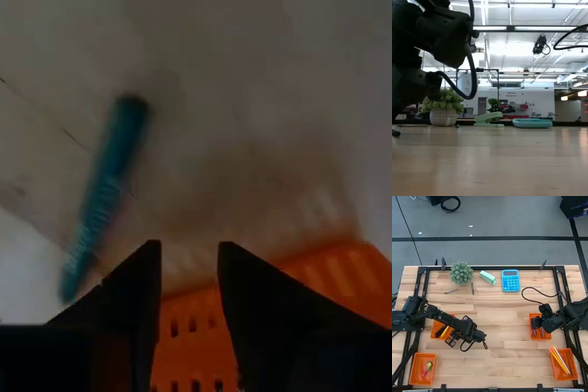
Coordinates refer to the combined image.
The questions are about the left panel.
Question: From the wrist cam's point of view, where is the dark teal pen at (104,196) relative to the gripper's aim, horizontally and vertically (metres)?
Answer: Left: 0.027 meters; up: 0.022 meters

